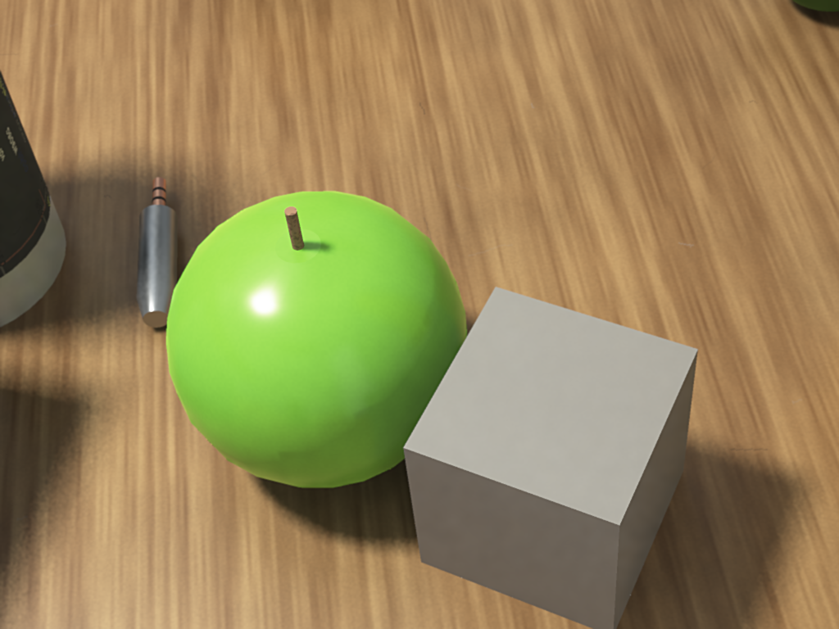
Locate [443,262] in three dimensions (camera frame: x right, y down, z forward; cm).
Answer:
(0.5, -1.1, 29.9)

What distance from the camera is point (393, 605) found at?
0.296 meters

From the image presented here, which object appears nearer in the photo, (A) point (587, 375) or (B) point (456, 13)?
(A) point (587, 375)

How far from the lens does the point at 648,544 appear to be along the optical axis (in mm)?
295

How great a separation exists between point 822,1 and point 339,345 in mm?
197

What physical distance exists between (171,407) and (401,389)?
0.253ft

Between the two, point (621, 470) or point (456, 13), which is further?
point (456, 13)

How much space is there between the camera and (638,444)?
265mm

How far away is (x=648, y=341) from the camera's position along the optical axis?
0.919 feet

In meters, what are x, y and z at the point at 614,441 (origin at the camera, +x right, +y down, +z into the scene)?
(0.037, 0.024, 0.266)

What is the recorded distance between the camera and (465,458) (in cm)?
26.6

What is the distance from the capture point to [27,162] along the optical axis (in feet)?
1.123

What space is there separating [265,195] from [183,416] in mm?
73

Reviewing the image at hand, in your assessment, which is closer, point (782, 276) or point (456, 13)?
point (782, 276)

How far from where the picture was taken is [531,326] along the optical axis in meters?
0.285

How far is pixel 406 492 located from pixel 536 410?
0.176ft

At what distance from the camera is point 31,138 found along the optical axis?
0.399 meters

